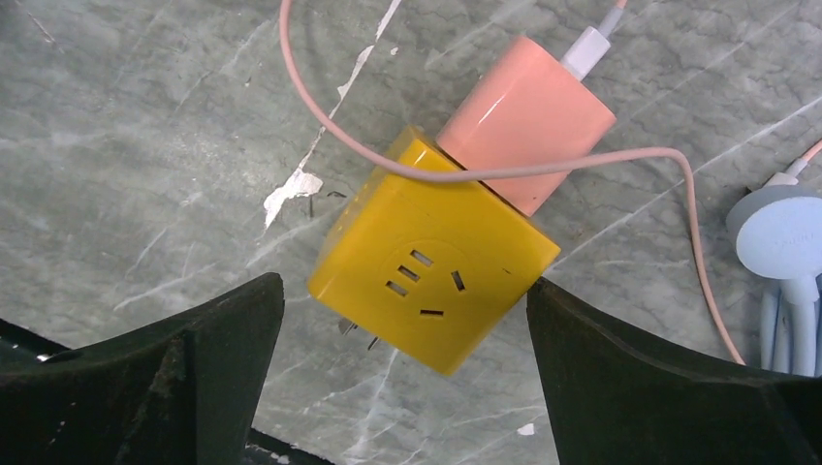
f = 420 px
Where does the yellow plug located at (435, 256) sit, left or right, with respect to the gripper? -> right
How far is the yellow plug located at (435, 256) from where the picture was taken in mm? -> ~128 mm
